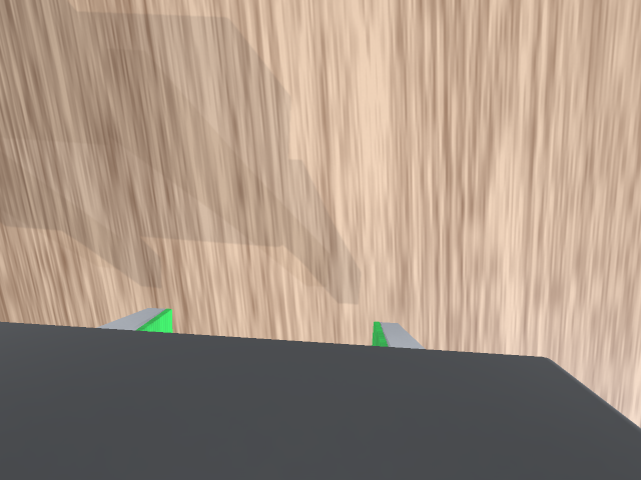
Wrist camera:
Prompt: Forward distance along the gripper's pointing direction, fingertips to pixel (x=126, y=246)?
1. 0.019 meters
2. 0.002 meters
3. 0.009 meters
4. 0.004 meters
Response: 1.

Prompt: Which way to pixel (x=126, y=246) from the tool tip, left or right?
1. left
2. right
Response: 1.

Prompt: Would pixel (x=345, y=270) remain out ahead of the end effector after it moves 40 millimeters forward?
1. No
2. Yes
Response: 1.

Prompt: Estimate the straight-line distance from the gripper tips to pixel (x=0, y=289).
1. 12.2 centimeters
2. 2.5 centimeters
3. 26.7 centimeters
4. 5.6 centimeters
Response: 1.

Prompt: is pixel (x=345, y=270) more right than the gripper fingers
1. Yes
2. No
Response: 1.

